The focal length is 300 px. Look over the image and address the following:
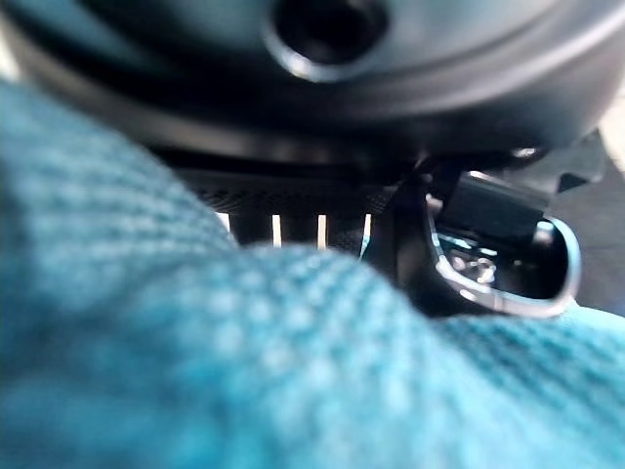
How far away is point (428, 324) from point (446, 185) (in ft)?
0.107

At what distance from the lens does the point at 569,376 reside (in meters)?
0.038

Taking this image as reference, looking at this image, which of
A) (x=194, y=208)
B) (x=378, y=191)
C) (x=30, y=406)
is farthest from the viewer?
(x=378, y=191)

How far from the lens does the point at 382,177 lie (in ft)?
0.230

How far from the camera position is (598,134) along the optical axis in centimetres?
6.2

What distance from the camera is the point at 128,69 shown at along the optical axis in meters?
0.044

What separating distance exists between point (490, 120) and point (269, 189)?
0.163ft

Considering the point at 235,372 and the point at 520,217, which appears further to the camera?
the point at 520,217

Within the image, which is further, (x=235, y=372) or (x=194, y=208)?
(x=194, y=208)

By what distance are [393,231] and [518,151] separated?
0.031 metres

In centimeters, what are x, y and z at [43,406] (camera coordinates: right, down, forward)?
(-3.4, 1.9, 3.4)

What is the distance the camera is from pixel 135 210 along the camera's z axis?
0.045m

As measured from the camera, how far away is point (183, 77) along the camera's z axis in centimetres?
4.6

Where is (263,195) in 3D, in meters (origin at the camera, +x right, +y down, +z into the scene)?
(-0.017, -0.013, 0.078)

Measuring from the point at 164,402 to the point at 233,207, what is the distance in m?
0.058

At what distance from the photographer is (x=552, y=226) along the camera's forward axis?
67 millimetres

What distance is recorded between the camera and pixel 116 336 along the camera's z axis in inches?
1.44

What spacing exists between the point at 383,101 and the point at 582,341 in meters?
0.047

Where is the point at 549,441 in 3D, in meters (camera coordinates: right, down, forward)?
(0.026, 0.023, 0.035)

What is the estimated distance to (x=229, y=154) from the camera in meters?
0.061

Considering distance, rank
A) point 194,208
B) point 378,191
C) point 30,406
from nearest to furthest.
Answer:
point 30,406 < point 194,208 < point 378,191

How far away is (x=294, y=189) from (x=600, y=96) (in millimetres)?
61

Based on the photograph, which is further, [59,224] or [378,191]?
[378,191]
